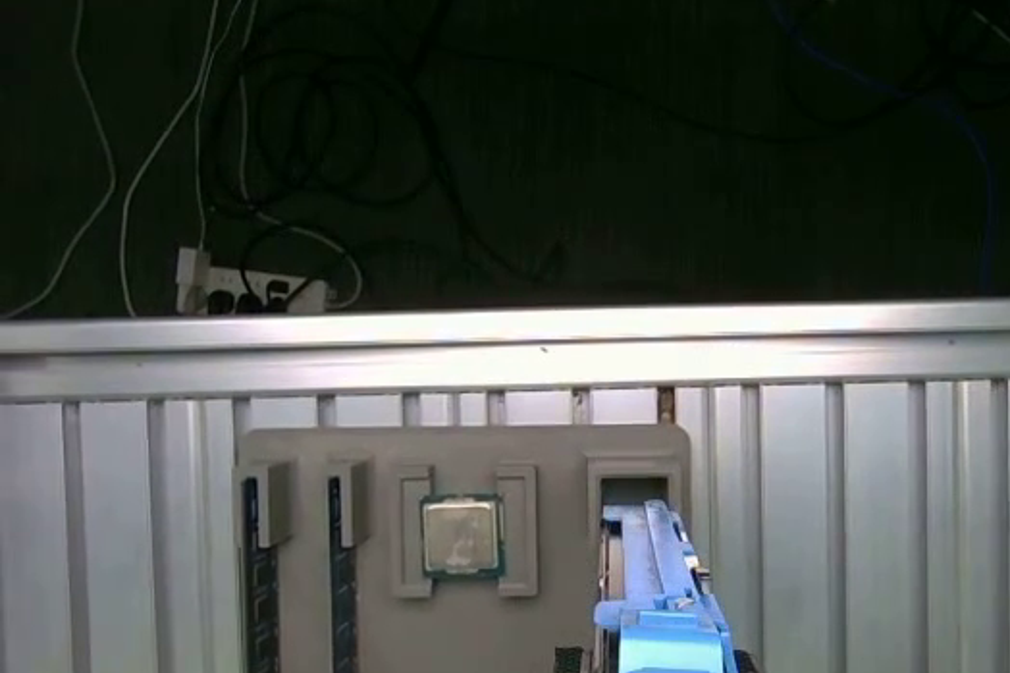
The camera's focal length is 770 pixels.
From the image, the width of the processor chip located at (465, 537) is estimated at 3.5 cm.
Seen from the camera, the grey holder located at (542, 465) lies at a depth of 35.0 cm.
